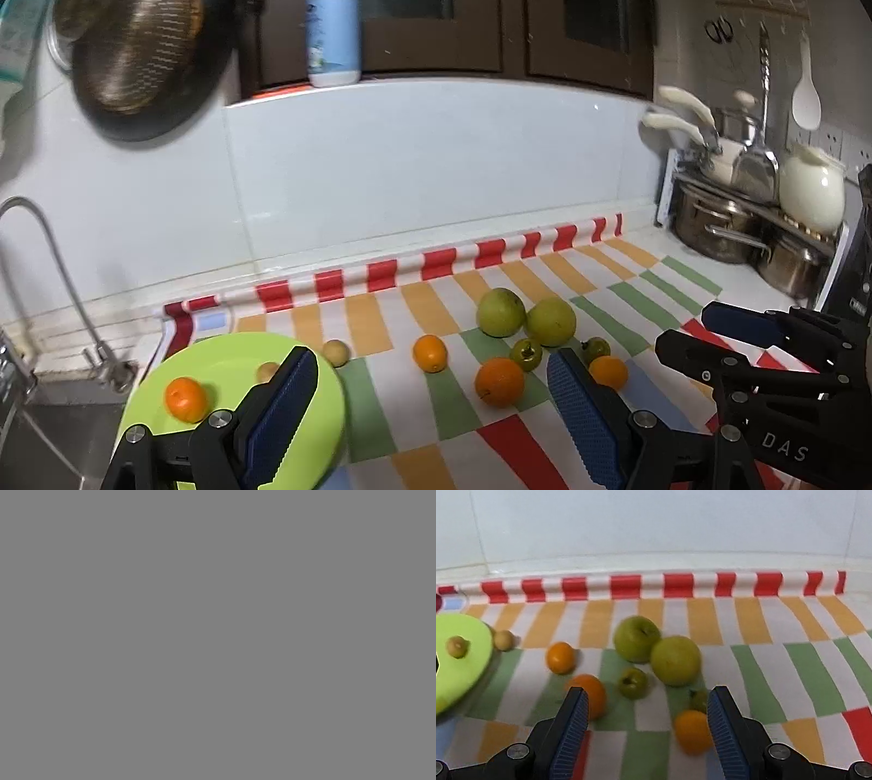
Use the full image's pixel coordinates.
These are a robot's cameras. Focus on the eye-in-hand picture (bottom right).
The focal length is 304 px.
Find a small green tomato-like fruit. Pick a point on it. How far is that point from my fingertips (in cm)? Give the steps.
Where the fingertips would meet: at (650, 695), depth ~ 12.9 cm
Small green tomato-like fruit: at (633, 683), depth ~ 27.5 cm
Forward = object depth - fingertip depth = 27.5 - 12.9 = 14.6 cm
Right of the fingertips ~ -1.4 cm
Down from the fingertips ~ 2.8 cm
Straight-line distance = sqrt(forward**2 + right**2 + down**2) = sqrt(14.6**2 + (-1.4)**2 + 2.8**2) = 14.9 cm
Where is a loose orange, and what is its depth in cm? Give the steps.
Pixel: (561, 656)
Opposite edges: (544, 657), (578, 659)
Size in pixels = sqrt((578 - 544)**2 + (659 - 657)**2) = 34 px
Real size ~ 3.6 cm
Depth = focal length * real size / size in pixels = 304 * 3.6 / 34 = 32.2 cm
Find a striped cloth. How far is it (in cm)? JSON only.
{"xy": [815, 667], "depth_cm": 30.6}
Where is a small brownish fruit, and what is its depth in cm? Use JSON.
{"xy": [456, 645], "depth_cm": 32.1}
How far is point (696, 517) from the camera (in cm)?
40.4
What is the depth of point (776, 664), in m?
0.317
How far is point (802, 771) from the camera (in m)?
0.064
